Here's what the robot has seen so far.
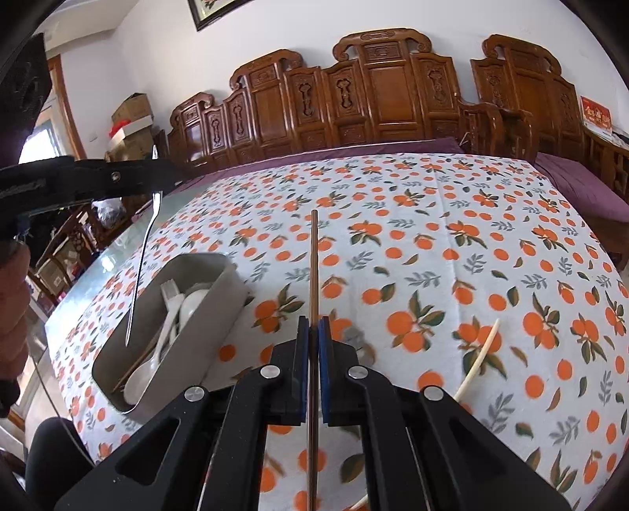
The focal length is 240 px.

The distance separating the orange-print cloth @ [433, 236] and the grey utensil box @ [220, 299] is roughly 26.1 cm.
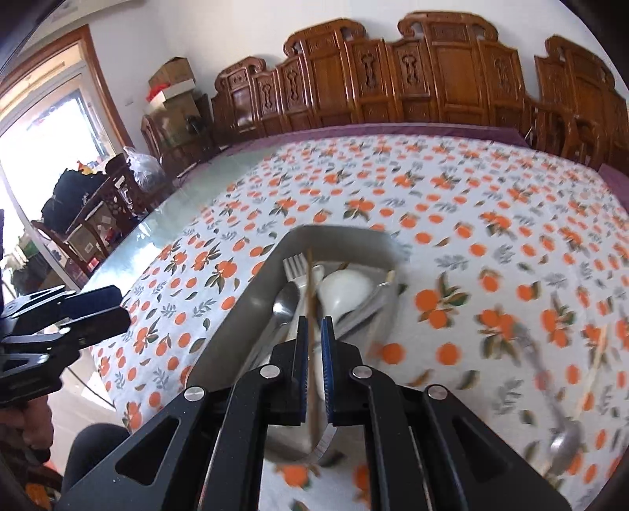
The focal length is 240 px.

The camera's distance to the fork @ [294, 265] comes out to 25.2 cm.
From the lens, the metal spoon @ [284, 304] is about 23.8 cm away.
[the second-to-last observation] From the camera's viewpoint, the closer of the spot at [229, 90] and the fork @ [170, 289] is the fork @ [170, 289].
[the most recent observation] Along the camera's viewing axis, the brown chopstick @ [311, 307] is 22.2 cm out.
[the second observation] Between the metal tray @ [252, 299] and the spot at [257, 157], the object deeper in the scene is the spot at [257, 157].
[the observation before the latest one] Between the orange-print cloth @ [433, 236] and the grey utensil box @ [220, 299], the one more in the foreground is the grey utensil box.
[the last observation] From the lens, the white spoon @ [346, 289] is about 22.5 cm away.
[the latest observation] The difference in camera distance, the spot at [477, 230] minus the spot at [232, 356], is 5.2 cm.
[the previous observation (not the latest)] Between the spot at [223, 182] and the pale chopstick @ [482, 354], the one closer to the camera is the pale chopstick @ [482, 354].
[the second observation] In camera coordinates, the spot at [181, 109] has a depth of 142.1 cm.
